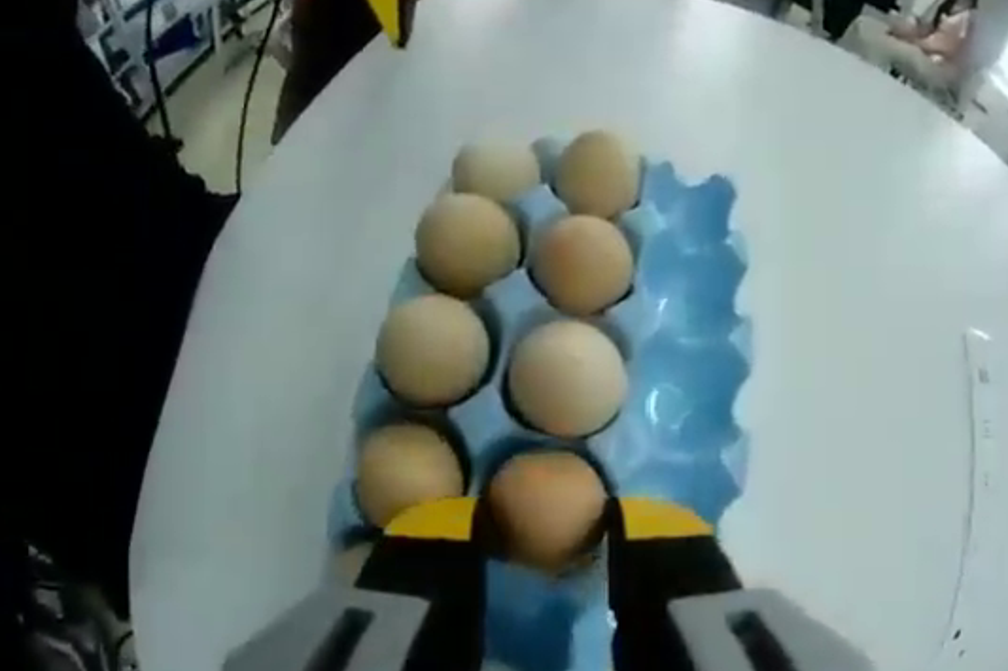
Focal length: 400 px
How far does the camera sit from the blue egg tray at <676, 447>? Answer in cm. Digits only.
13.6
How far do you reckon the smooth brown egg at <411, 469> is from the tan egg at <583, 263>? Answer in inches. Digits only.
3.6
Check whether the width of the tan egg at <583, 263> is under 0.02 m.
no
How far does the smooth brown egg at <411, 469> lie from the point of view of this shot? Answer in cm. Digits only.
11.0
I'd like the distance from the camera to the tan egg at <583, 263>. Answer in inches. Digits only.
5.6
